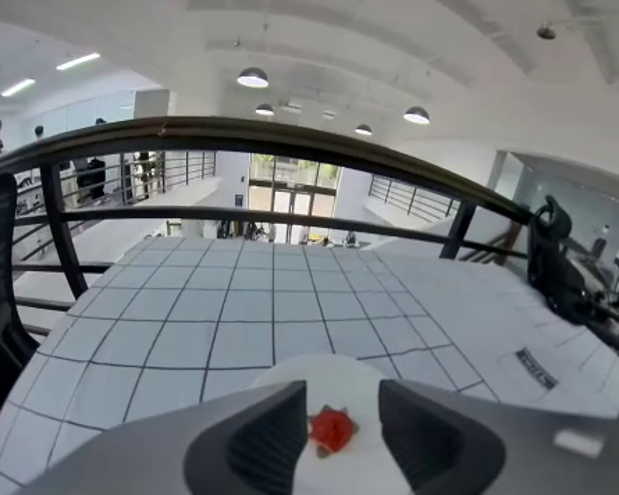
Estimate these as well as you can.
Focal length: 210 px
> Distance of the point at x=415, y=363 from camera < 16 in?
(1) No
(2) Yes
2
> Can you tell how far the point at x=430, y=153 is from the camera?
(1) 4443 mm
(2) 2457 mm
1
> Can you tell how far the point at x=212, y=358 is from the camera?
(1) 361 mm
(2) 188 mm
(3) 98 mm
2
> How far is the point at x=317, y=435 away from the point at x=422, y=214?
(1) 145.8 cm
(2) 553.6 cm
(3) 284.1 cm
2
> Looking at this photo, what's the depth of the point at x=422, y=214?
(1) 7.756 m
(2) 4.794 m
2
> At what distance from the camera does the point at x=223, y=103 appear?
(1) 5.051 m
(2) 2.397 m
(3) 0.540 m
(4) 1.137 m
1
